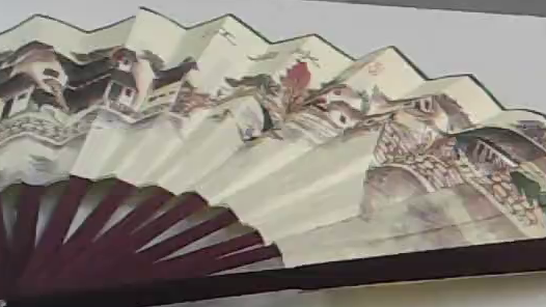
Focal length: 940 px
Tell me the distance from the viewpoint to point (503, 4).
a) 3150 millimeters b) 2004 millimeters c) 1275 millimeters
c)
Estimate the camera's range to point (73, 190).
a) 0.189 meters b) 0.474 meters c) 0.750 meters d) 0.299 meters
b)
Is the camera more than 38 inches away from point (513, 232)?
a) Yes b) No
b)
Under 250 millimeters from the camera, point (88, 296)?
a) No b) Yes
a)
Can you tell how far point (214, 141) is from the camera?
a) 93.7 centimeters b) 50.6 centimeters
b)
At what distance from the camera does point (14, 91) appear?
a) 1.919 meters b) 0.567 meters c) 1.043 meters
b)
